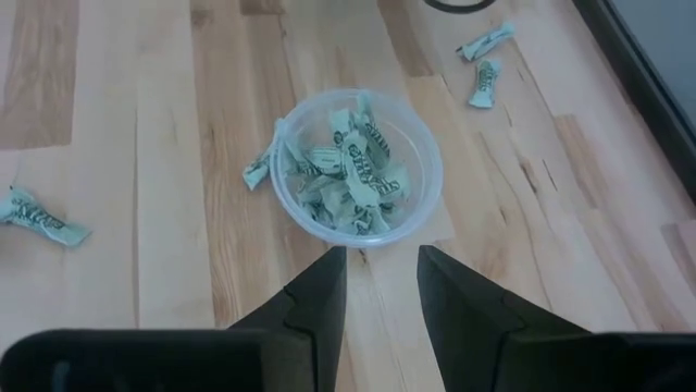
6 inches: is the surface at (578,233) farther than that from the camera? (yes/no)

yes

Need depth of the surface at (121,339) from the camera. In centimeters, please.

Around 3.5 centimeters.

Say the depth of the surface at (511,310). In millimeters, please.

66 millimeters or so.

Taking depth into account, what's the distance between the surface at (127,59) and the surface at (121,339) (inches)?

They're about 12.6 inches apart.

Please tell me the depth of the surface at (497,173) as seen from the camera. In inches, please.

Depth: 11.4 inches.

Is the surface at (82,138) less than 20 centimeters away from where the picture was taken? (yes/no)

no

